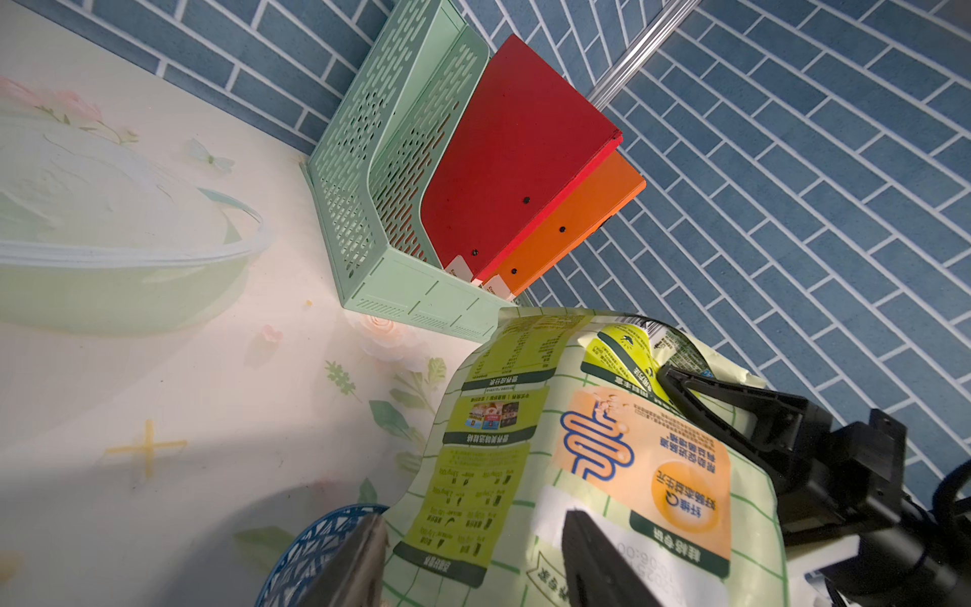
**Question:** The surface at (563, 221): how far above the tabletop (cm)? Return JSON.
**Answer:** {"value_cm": 21.5}

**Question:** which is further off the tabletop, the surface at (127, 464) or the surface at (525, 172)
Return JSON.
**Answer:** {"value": "surface at (525, 172)"}

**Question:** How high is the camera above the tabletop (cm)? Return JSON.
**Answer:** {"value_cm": 24.4}

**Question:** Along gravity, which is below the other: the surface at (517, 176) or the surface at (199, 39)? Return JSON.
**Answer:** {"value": "surface at (199, 39)"}

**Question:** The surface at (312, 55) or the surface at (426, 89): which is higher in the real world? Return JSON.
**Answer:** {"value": "surface at (426, 89)"}

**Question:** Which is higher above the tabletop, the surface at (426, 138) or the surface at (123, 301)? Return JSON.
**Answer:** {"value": "surface at (426, 138)"}

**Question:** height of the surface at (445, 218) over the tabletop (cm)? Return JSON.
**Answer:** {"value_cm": 10.4}

